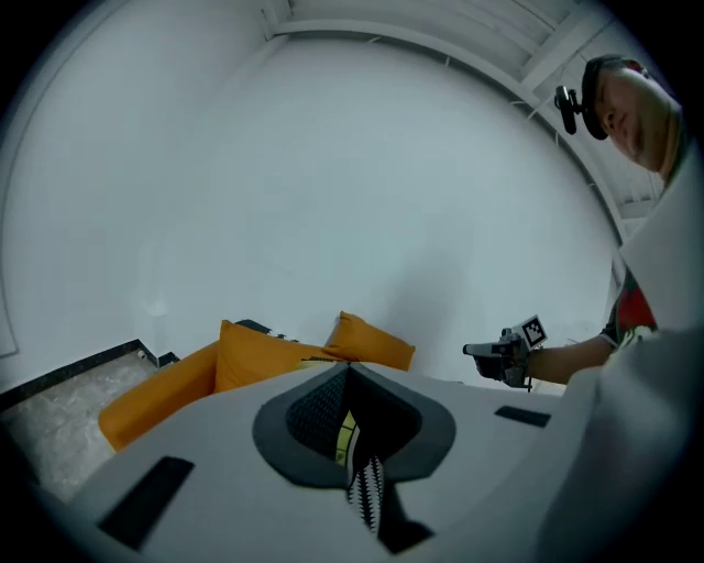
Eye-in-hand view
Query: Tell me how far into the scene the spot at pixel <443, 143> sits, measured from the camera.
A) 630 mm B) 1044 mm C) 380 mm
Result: A)
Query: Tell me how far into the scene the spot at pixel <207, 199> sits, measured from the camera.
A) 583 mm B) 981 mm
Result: A)
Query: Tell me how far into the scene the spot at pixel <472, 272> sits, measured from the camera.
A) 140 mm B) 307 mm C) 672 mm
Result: C)
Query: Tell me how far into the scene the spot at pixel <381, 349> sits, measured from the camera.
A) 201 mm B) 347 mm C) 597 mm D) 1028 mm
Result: C)
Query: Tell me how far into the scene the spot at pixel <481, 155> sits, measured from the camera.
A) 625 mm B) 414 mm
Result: A)
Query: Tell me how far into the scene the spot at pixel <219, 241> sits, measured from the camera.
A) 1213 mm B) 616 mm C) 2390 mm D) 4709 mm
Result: B)
